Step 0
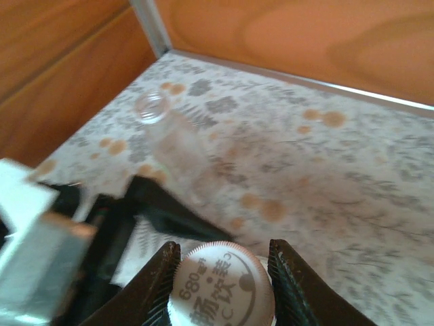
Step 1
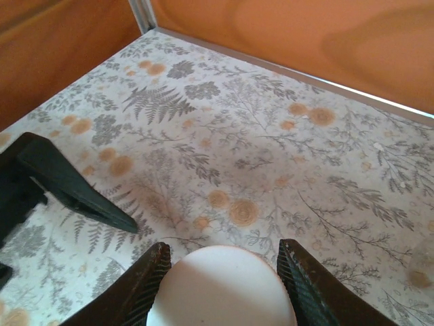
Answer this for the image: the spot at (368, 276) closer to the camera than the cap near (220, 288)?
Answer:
no
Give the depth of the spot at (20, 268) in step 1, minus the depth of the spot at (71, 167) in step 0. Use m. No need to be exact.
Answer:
-0.21m
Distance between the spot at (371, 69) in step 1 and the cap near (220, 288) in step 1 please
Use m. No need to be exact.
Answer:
0.47m
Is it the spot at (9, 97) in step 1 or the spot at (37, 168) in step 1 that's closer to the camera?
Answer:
the spot at (37, 168) in step 1
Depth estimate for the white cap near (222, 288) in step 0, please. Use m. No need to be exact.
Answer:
0.08m
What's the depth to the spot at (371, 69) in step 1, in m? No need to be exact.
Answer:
0.42m
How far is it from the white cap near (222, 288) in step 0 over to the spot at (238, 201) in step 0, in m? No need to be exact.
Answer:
0.34m
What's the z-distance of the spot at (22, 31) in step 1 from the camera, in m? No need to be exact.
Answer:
0.54m
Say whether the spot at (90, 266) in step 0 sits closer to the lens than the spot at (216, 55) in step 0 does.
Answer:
yes
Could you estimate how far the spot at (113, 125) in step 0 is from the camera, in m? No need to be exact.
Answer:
0.61m
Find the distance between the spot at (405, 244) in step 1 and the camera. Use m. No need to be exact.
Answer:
0.29m
